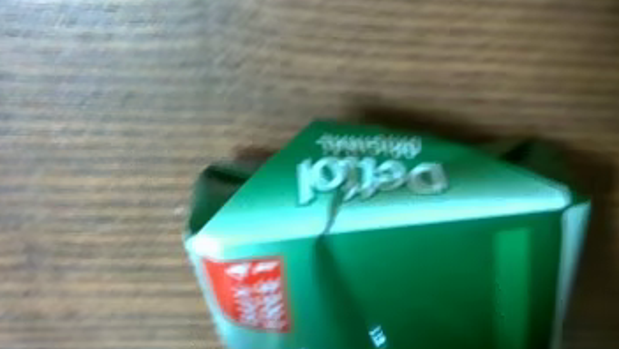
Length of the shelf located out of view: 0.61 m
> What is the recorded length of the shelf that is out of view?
The recorded length of the shelf is 0.61 m.
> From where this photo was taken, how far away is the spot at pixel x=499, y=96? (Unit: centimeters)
9.3cm
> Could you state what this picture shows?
The picture shows a green Dettol package with a red label resting on a brown, wood-like surface.
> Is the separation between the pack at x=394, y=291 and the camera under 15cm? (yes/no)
yes
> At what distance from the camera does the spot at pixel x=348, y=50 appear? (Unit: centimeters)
9.2cm
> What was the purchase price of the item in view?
The photo cannot show that.
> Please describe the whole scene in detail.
A green package with pale lettering and a red label lies on a brown surface with a streaked, wood-like pattern. The package has folded edges and appears upside down relative to the camera. The image is somewhat blurry, and the package extends beyond the bottom of the frame.
